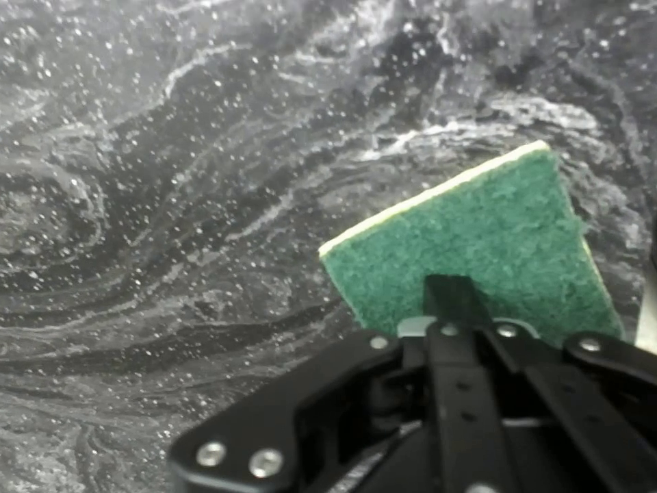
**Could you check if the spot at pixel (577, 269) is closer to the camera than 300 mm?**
Yes

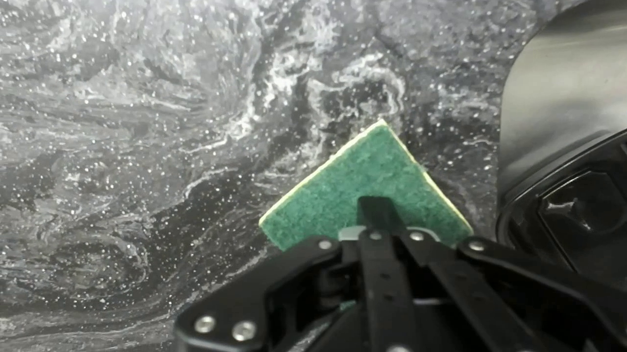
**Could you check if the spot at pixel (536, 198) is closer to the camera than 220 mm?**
No

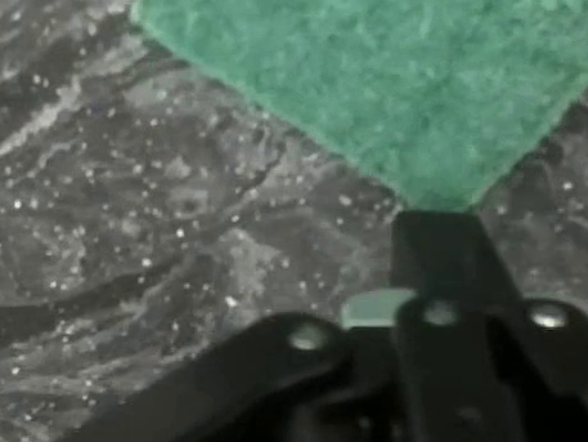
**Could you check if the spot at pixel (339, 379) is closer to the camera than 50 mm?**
No

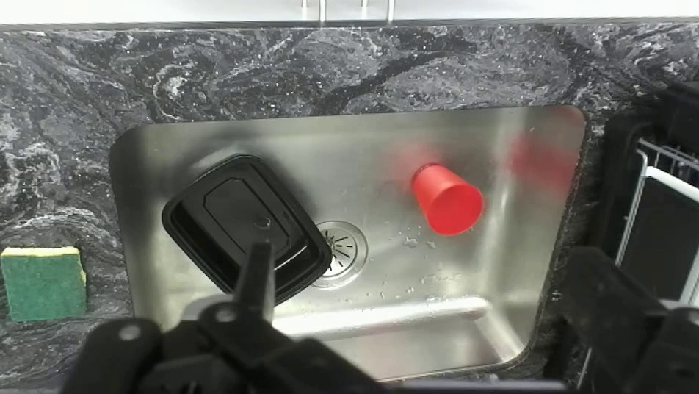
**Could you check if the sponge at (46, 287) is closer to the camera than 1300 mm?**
Yes

